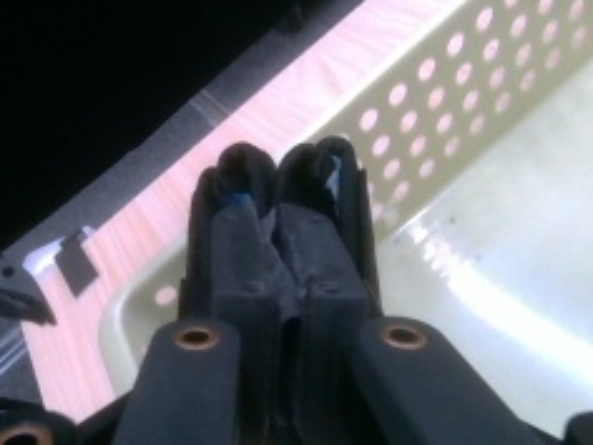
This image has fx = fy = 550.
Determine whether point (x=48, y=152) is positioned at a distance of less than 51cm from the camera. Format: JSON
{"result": false}
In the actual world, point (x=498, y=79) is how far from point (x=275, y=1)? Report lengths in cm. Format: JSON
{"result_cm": 128.0}
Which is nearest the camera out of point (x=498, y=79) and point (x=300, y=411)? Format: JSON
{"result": "point (x=300, y=411)"}
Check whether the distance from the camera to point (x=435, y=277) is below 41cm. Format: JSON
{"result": true}
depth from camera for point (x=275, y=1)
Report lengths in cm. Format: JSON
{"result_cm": 141.1}
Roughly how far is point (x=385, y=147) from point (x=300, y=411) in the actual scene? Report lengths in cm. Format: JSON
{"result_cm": 16.4}
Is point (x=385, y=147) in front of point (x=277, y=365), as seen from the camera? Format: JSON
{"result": false}
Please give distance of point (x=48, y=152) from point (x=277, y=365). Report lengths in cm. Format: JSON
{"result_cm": 125.6}
